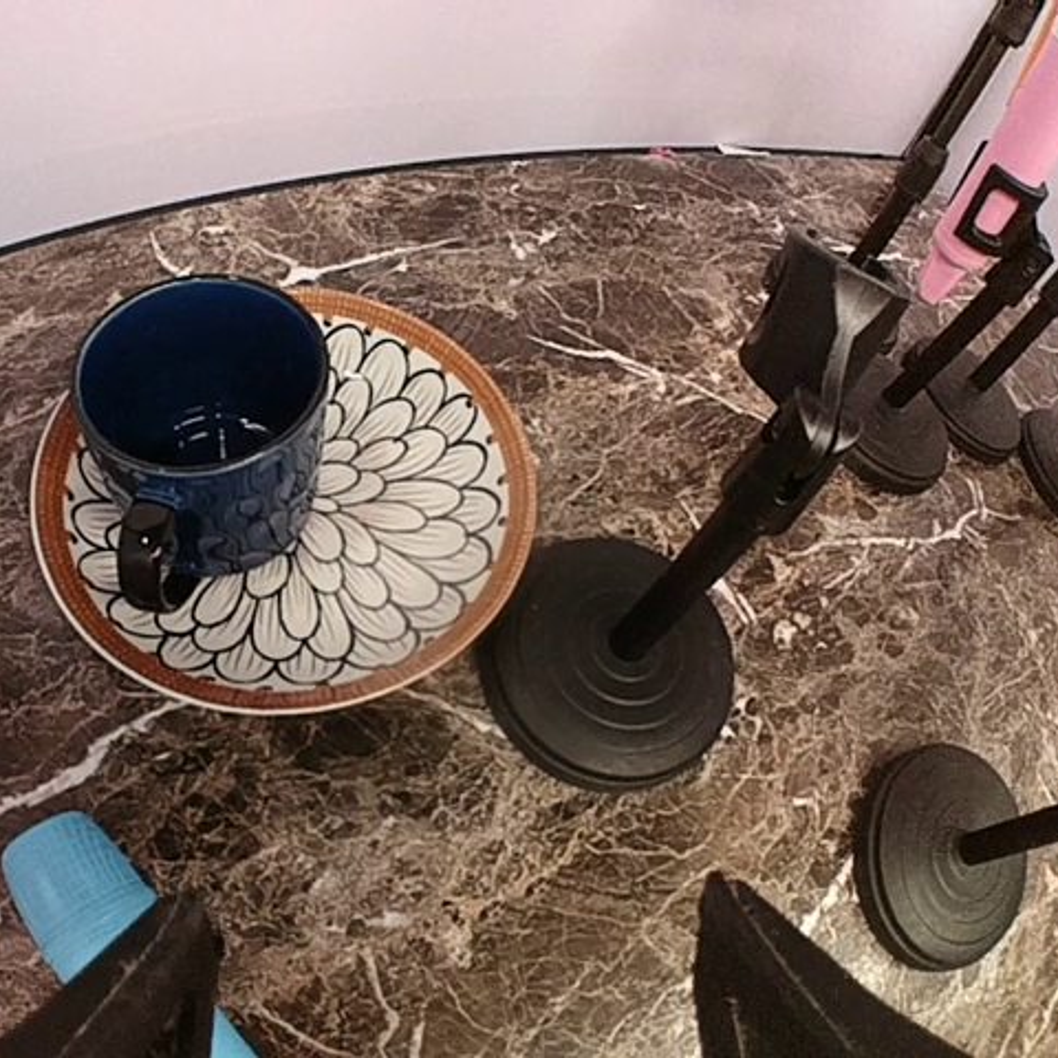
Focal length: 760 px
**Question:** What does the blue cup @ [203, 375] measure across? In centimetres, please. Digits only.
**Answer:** 7.3

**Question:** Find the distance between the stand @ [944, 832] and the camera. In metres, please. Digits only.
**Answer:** 0.276

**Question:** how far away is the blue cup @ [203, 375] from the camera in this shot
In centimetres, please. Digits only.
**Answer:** 28.7

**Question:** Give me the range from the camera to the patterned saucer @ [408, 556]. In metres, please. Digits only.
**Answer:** 0.315

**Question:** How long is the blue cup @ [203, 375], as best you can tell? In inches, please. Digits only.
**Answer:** 4.4

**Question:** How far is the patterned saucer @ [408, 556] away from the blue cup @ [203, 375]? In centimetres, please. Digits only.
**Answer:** 11.2

